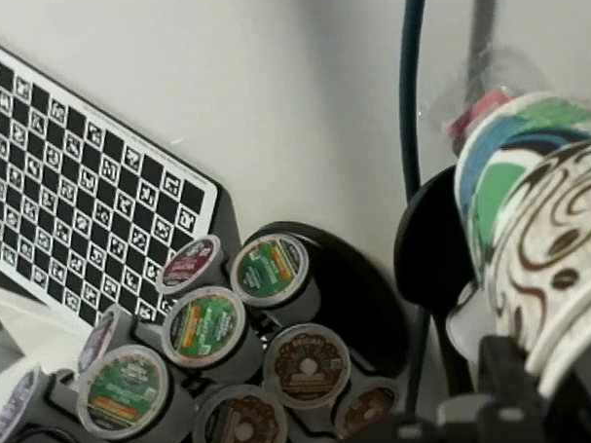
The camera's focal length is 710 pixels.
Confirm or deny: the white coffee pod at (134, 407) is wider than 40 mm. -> yes
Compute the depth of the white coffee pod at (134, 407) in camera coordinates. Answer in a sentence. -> The distance from the camera to the white coffee pod at (134, 407) is 36.0 cm.
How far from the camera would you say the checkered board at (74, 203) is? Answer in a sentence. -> The checkered board at (74, 203) has a depth from the camera of 58.6 cm.
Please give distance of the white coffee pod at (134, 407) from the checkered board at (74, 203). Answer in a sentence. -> The white coffee pod at (134, 407) and the checkered board at (74, 203) are 29.4 cm apart.
